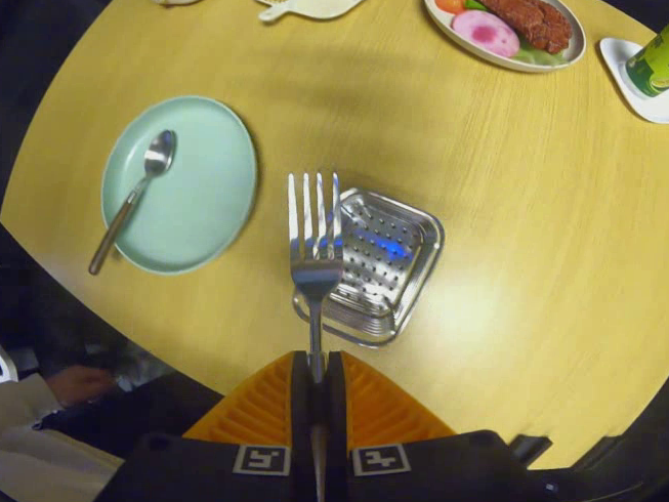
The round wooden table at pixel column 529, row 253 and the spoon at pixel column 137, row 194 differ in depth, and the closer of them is the round wooden table.
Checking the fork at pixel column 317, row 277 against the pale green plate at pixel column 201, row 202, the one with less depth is the fork.
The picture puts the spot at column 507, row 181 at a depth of 271 mm.
